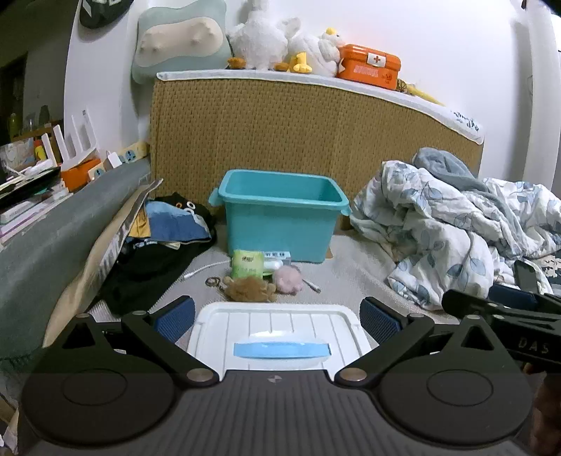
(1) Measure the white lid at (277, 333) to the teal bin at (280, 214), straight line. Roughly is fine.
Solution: 0.23 meters
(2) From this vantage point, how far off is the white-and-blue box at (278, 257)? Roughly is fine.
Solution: 0.54 meters
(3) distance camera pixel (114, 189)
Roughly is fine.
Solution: 0.48 meters
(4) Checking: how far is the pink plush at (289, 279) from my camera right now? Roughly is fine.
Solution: 0.47 meters
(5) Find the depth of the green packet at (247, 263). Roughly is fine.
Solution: 0.46 meters
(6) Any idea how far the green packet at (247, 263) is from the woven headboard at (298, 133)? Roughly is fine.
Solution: 0.43 meters
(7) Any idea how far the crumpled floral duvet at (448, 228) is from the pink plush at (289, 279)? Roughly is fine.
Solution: 0.34 meters
